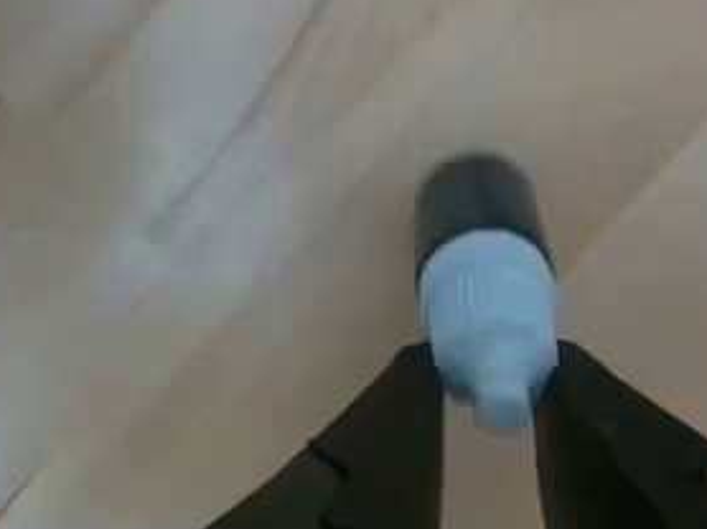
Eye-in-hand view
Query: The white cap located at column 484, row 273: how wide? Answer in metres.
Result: Close to 0.015m.
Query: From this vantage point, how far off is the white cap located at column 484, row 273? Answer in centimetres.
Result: About 10.3cm.
